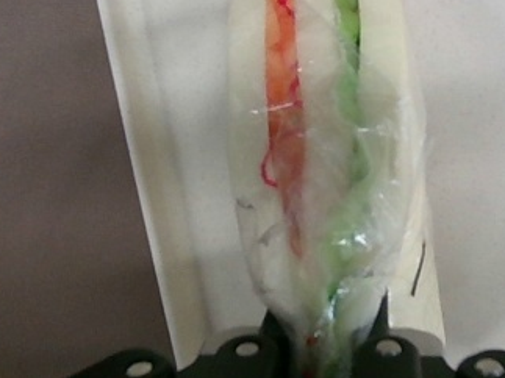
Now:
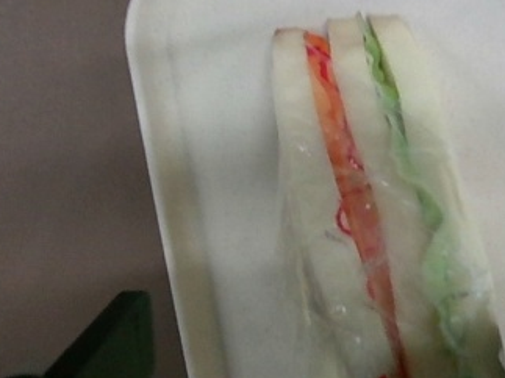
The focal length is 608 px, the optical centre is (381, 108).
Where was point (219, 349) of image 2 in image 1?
[197, 290]
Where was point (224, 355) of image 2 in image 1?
[202, 297]
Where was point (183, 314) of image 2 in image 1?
[159, 255]
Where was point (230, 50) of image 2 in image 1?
out of view
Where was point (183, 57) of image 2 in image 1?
out of view
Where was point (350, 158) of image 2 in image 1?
moved
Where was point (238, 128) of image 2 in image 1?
[212, 61]
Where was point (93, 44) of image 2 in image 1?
out of view
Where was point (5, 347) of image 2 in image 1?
out of view
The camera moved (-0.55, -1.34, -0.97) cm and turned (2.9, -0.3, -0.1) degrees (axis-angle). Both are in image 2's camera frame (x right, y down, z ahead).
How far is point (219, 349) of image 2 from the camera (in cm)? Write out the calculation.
In image 1: (197, 290)
Lens distortion: small
Corrected for the turn = (197, 290) rotated by (-2.9, 0.3, 0.1) degrees = (197, 323)
Shift in y = 323 - 349 = -26 px
Pixels from centre = 323 - 108 = 215 px
Depth = (focal length * move down - pixels from centre * move ahead) / shift = (608 * (-1.34) - 215 * (-0.97)) / (-26) = (-814.72 - (-208.55)) / (-26) = -606.17 / (-26) = 23.3 cm
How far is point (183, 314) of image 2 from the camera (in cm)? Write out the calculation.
In image 1: (159, 255)
Lens distortion: small
Corrected for the turn = (159, 255) rotated by (-2.9, 0.3, 0.1) degrees = (159, 287)
Shift in y = 287 - 314 = -27 px
Pixels from centre = 287 - 108 = 179 px
Depth = (focal length * move down - pixels from centre * move ahead) / shift = (608 * (-1.34) - 179 * (-0.97)) / (-27) = (-814.72 - (-173.63)) / (-27) = -641.09 / (-27) = 23.7 cm
